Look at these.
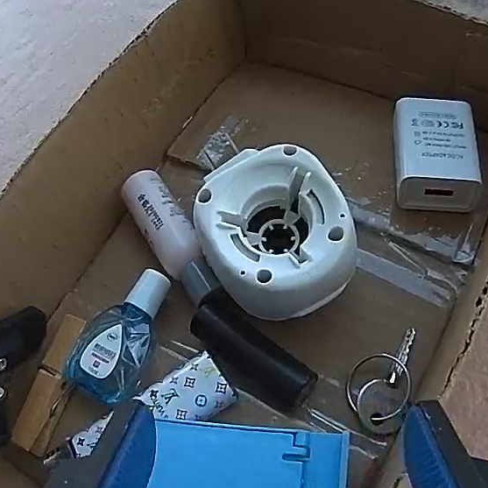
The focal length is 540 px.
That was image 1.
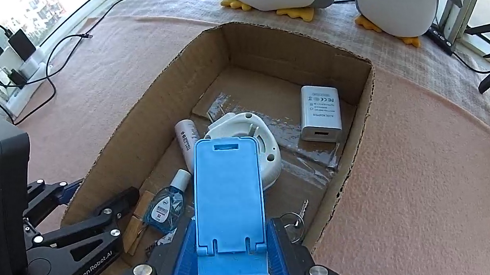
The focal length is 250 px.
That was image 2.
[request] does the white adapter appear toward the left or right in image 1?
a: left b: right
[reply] b
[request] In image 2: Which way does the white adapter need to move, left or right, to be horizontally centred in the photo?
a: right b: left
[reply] b
